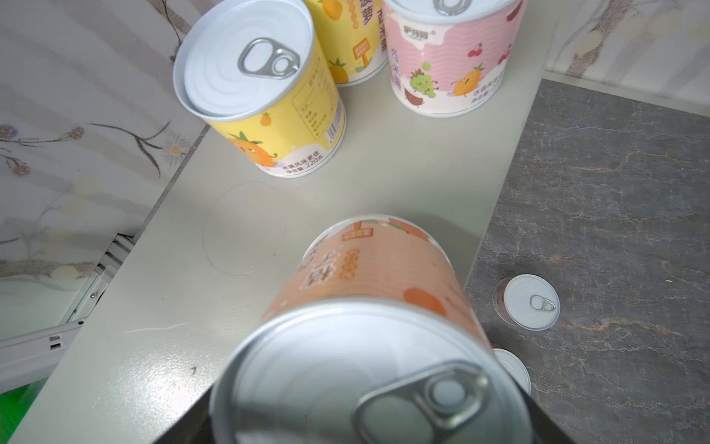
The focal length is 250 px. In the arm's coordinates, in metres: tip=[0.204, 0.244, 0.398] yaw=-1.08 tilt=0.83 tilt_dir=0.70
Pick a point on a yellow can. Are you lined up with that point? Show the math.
Yellow can: pixel (252, 79)
Going straight down, the gripper lands at: (408, 317)
Error right in the picture: about -0.050 m
Error up in the picture: about 0.114 m
Picture right, in the arm's axes = (cos(yaw), sin(yaw)) = (cos(-1.08), sin(-1.08)) = (0.471, -0.882)
Picture up, in the arm's axes = (-sin(yaw), cos(yaw)) = (0.882, 0.471)
Move = error right * picture right + error up * picture up = -0.050 * (0.471, -0.882) + 0.114 * (0.882, 0.471) = (0.077, 0.098) m
New position = tip + move = (0.204, 0.244) + (0.077, 0.098) = (0.281, 0.342) m
Length of the move = sqrt(0.077^2 + 0.098^2) = 0.125 m
Lined up (within 0.02 m)? 0.125 >= 0.02, so no
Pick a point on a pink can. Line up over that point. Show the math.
Pink can: pixel (449, 45)
Going straight down, the gripper lands at: (408, 317)
Error right in the picture: about 0.044 m
Error up in the picture: about 0.124 m
Picture right, in the arm's axes = (cos(yaw), sin(yaw)) = (cos(-1.08), sin(-1.08)) = (0.471, -0.882)
Picture up, in the arm's axes = (-sin(yaw), cos(yaw)) = (0.882, 0.471)
Move = error right * picture right + error up * picture up = 0.044 * (0.471, -0.882) + 0.124 * (0.882, 0.471) = (0.130, 0.020) m
New position = tip + move = (0.204, 0.244) + (0.130, 0.020) = (0.334, 0.264) m
Length of the move = sqrt(0.130^2 + 0.020^2) = 0.132 m
Lined up to begin with (within 0.02 m)? 0.132 >= 0.02, so no
